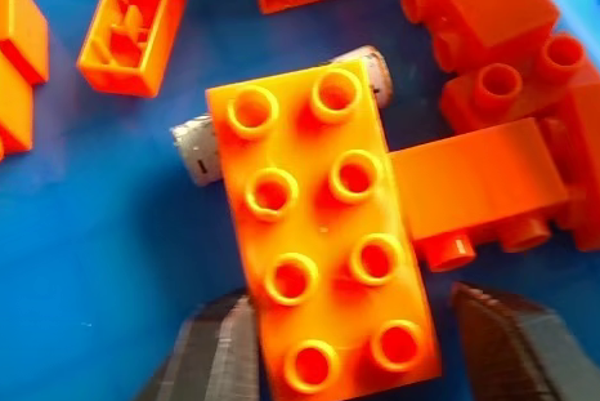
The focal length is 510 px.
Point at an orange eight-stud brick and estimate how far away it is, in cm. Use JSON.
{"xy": [318, 235], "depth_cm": 9.3}
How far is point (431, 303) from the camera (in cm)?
10.6
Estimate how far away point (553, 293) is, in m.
0.107
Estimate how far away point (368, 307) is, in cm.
9.1
